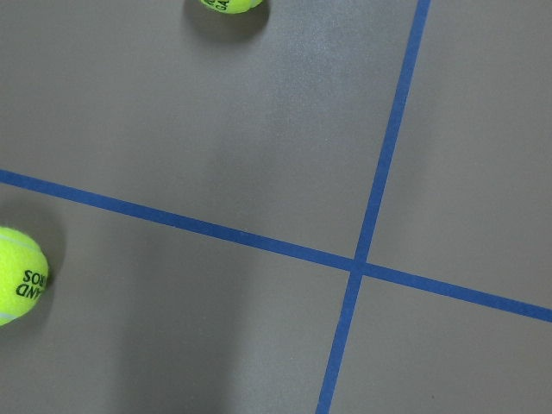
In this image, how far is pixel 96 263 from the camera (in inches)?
12.29

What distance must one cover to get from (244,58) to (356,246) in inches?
6.94

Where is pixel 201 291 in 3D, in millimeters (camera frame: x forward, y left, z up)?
(313, 59, -67)

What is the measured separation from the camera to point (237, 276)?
314mm

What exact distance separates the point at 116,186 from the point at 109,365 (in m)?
0.14

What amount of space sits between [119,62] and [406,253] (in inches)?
10.88

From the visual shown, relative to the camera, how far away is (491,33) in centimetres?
32.6

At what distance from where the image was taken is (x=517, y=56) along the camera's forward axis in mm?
326

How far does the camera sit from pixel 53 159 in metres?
0.32

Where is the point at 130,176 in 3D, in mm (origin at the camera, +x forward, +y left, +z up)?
(316, 115, 23)

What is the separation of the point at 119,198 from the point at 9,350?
5.71 inches

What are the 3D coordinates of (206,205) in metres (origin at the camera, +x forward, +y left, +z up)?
(0.316, 0.055, 0.000)

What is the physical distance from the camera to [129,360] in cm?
31.0

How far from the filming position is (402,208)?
1.046ft

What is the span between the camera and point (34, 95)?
1.040ft

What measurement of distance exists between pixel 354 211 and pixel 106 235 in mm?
197

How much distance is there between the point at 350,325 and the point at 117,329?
0.599 ft

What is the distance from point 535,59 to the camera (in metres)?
0.33
